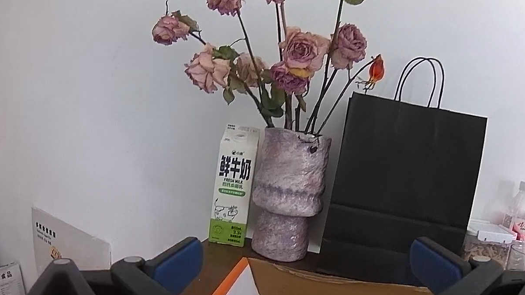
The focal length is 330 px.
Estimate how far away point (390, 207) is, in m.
0.55
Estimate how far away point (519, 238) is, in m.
0.55
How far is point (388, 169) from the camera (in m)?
0.55
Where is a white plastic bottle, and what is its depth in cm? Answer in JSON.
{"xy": [519, 217], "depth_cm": 56.4}
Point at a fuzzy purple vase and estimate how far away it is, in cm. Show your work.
Position in the image: (291, 165)
Edges: (252, 190), (321, 200)
Size in the image = √((321 - 252)² + (200 - 190)²) = 70 px
Physical size ≈ 12.6 cm
Depth = focal length × physical size / size in the image = 330 × 12.6 / 70 = 59.4 cm
